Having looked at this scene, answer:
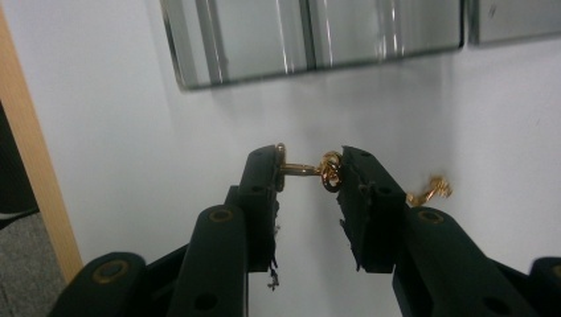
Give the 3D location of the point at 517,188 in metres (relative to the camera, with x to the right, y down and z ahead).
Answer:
(0.155, 0.019, 0.184)

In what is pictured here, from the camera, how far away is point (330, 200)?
0.182 m

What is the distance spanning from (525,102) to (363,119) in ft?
0.326

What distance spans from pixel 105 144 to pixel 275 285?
0.462ft

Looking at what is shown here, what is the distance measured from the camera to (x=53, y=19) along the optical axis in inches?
5.99

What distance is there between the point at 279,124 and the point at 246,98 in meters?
0.024

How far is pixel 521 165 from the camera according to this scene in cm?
18.1

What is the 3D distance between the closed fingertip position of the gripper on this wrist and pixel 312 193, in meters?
0.070

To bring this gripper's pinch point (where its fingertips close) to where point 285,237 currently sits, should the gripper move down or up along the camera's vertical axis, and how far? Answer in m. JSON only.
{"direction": "down", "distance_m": 0.042}

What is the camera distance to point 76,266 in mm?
193

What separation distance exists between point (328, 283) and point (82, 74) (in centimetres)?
19.9

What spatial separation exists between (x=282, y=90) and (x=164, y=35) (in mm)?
71

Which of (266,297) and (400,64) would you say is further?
(266,297)

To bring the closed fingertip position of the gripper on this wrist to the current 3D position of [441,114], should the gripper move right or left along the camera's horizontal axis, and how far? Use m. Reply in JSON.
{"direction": "right", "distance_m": 0.088}

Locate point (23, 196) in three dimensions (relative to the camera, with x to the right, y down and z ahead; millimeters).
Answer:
(-208, 30, 231)

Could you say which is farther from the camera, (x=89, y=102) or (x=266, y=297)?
(x=266, y=297)

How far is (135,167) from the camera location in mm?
172

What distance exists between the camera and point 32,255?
0.824m

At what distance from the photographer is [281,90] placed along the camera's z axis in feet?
0.539

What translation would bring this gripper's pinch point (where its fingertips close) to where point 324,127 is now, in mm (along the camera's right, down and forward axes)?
(18, -27, 58)

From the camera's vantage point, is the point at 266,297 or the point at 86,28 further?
the point at 266,297

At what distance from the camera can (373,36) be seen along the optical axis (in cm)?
16.0

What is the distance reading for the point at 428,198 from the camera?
18.2 cm

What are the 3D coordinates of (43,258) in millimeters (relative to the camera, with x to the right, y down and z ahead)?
(-684, 287, 825)

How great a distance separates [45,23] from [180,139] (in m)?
0.092
